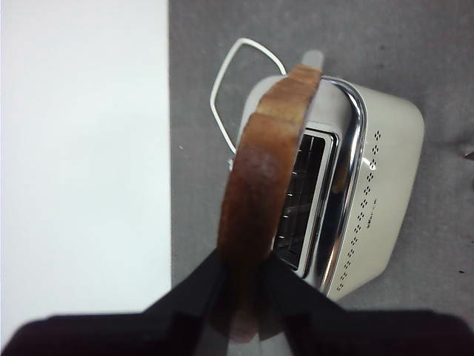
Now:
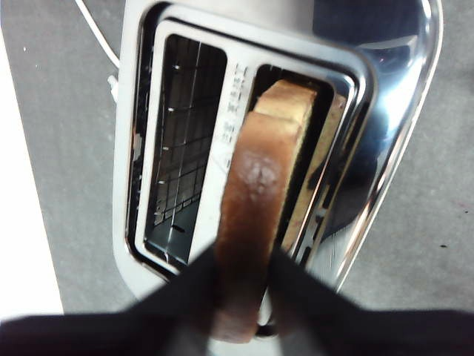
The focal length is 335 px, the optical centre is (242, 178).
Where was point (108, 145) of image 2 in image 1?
hidden
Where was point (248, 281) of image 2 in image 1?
moved
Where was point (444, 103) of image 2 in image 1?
[441, 164]
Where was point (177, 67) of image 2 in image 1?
hidden
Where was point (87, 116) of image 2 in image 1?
[212, 187]
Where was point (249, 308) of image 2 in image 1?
moved
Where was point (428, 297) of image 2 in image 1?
hidden
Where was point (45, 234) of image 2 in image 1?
[170, 278]
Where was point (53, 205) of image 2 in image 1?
[180, 254]
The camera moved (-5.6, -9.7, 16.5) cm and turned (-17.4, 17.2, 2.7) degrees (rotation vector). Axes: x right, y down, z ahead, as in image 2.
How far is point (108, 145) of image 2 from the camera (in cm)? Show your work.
Match in image 1: hidden, so can't triangulate
Estimated depth: about 49.1 cm
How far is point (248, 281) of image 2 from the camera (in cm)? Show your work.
Match in image 1: it moved, so can't triangulate
Estimated depth: about 9.7 cm
